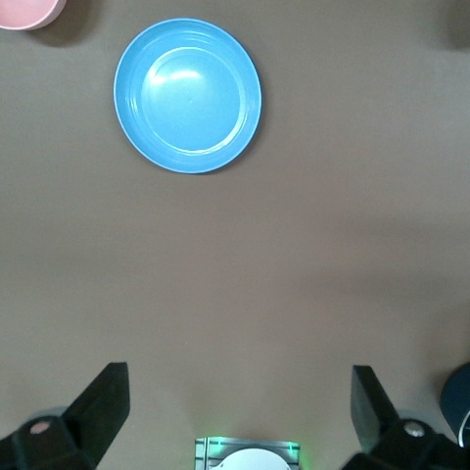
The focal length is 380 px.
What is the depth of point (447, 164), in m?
0.557
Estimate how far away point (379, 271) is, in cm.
60.2
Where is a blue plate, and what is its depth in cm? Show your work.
Position in the image: (186, 82)
Endpoints: (114, 95), (260, 95)
Size in pixels = 260 − 114 = 146 px
Real size ≈ 19.9 cm
Distance = focal length × real size ÷ size in pixels = 380 × 19.9 ÷ 146 = 51.8 cm
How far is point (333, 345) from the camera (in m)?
0.637
